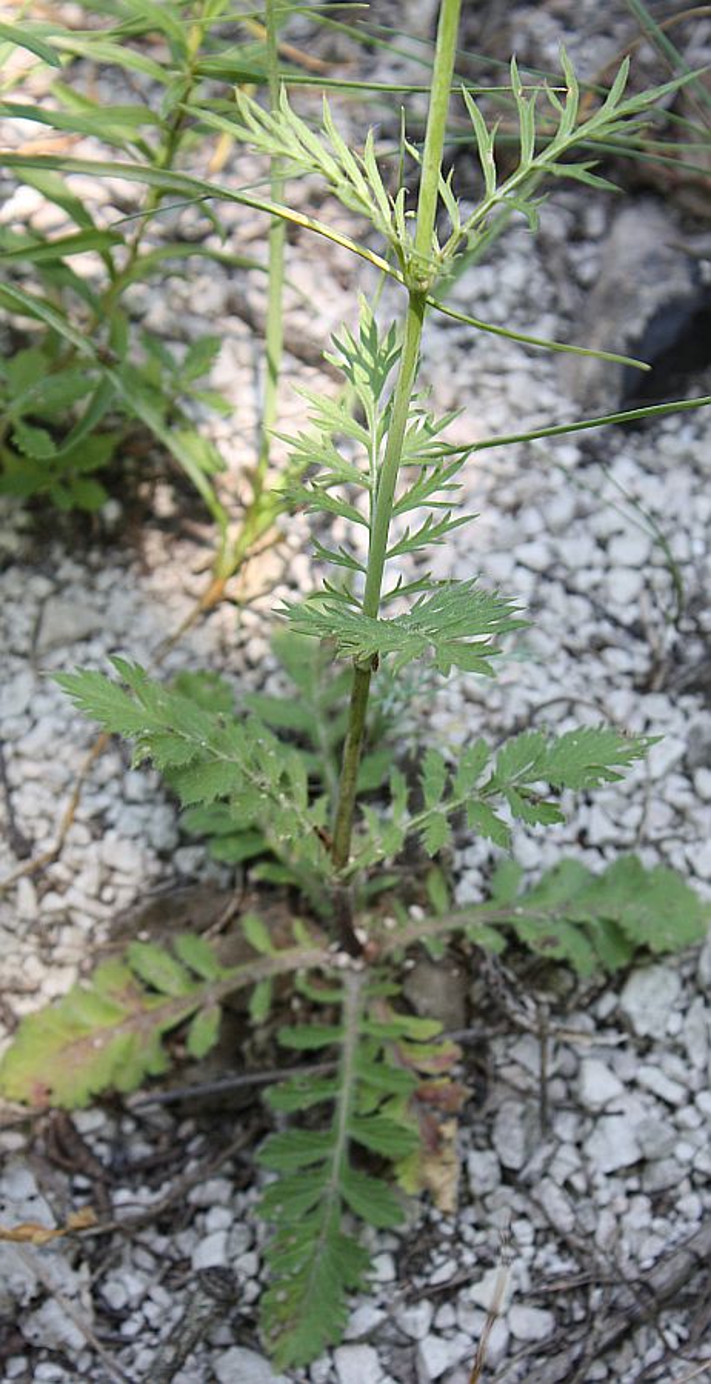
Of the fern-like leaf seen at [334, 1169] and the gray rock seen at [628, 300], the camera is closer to the fern-like leaf.
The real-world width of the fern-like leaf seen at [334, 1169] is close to 4.3 centimeters.
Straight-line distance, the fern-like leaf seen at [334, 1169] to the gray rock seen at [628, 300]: 34.6 centimeters.
